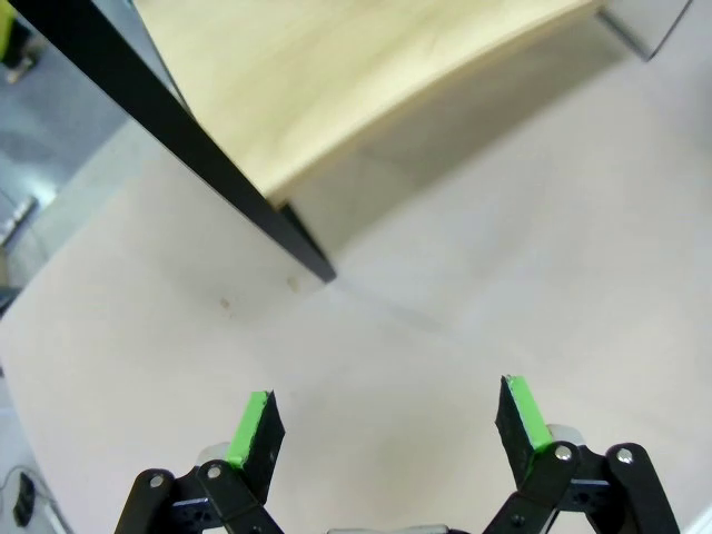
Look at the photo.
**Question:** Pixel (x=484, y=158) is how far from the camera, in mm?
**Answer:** 310

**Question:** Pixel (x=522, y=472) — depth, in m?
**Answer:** 0.099

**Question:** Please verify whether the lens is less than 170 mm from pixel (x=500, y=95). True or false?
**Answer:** false

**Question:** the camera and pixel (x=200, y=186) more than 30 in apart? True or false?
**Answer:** false

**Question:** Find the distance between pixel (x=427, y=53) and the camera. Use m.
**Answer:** 0.151

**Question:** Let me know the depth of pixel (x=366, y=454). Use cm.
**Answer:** 28.3

